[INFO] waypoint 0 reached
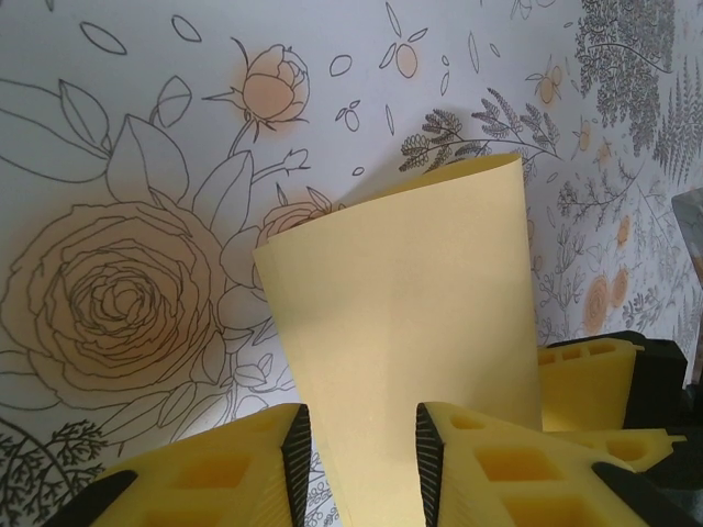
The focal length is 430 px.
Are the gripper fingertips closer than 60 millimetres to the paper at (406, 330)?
yes

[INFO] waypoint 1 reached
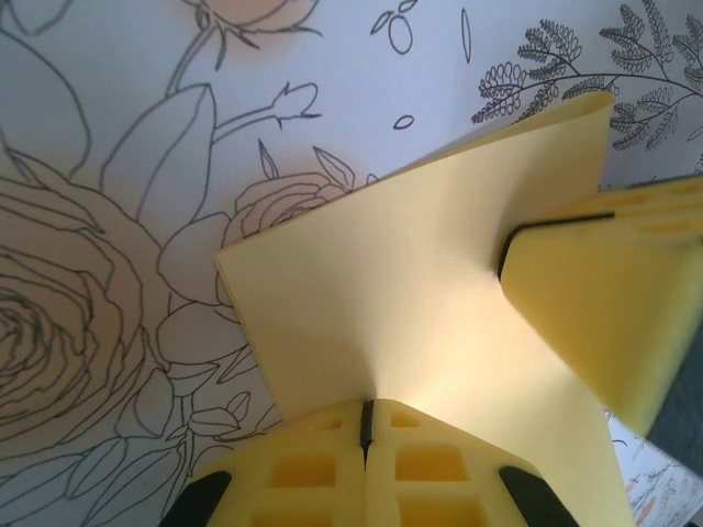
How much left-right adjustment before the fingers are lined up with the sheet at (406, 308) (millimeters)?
right 9 millimetres

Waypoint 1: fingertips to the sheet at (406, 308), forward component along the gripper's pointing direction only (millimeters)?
6 millimetres

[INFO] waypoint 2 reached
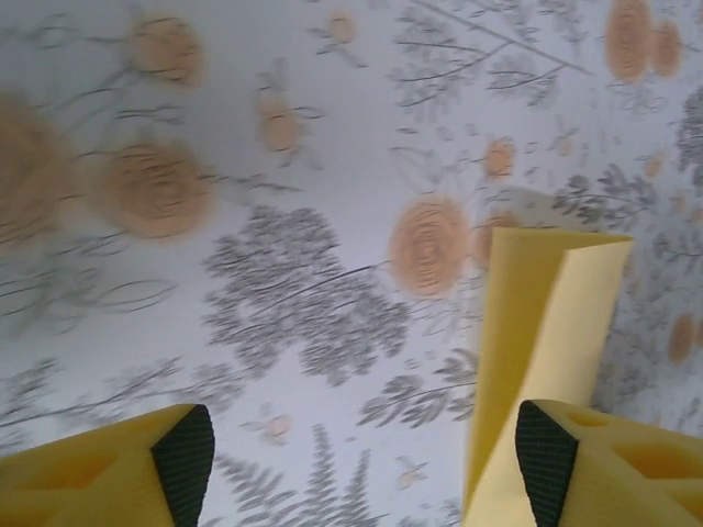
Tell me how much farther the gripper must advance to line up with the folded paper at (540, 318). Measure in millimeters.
90 millimetres

